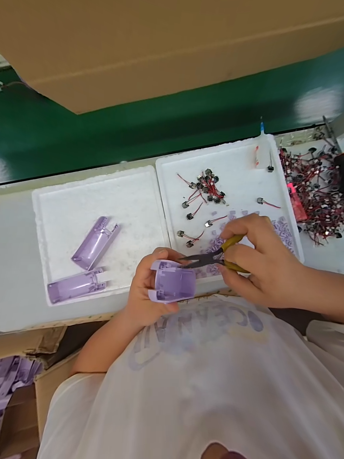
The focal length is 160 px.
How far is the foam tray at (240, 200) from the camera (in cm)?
32.2
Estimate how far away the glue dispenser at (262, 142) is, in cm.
32.1
